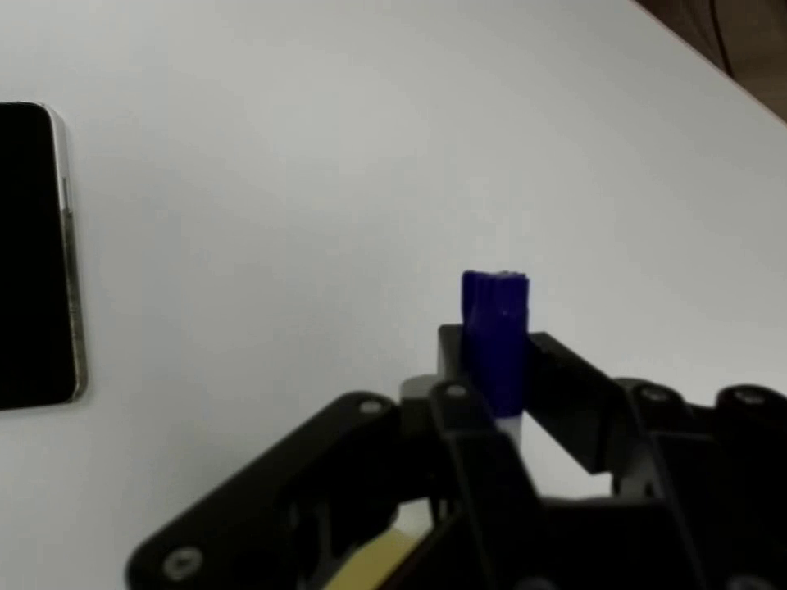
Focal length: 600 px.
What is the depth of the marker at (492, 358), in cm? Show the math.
Physical size ≈ 1.8 cm
Edge pixels: (461, 358), (527, 358)
Apparent size = 527 - 461 = 66 px
Depth = focal length · physical size / apparent size = 600 · 1.8 / 66 = 16.4 cm
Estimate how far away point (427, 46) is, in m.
0.324
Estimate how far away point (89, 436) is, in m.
0.303
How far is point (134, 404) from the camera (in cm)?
30.6
